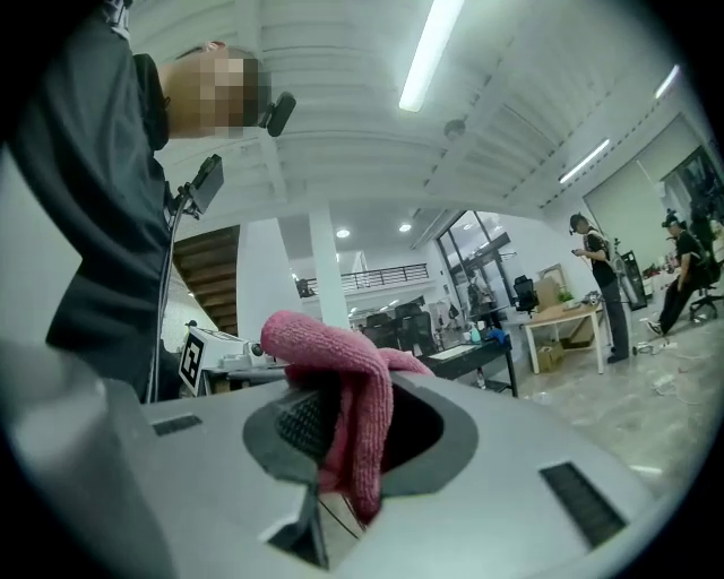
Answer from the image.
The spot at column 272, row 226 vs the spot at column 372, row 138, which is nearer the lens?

the spot at column 372, row 138

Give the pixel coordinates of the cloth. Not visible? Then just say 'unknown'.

column 341, row 355

